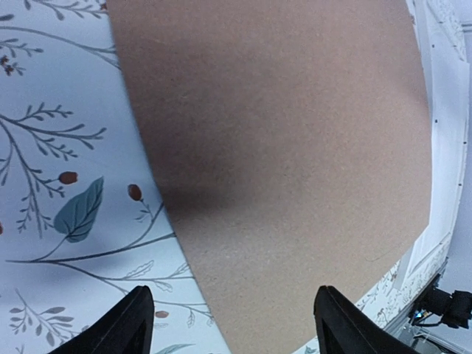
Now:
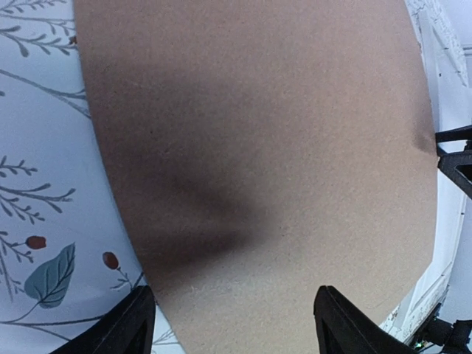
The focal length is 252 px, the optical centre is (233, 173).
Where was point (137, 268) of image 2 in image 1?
[158, 200]
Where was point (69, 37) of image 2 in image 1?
[100, 4]
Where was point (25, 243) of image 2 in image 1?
[58, 178]
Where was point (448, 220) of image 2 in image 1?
[445, 188]
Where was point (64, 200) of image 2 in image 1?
[96, 138]
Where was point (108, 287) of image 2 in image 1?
[131, 218]
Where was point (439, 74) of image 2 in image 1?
[433, 45]
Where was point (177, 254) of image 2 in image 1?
[193, 187]
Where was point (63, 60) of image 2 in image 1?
[95, 22]
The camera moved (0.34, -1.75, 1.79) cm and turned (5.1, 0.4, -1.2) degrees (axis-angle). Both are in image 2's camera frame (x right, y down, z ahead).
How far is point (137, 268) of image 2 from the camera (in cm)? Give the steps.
Match in image 1: (158, 200)
Lens distortion: too large to triangulate
Estimated depth ≈ 9.3 cm
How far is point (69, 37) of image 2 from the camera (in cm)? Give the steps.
Match in image 1: (100, 4)
Lens distortion: too large to triangulate
Estimated depth ≈ 7.1 cm
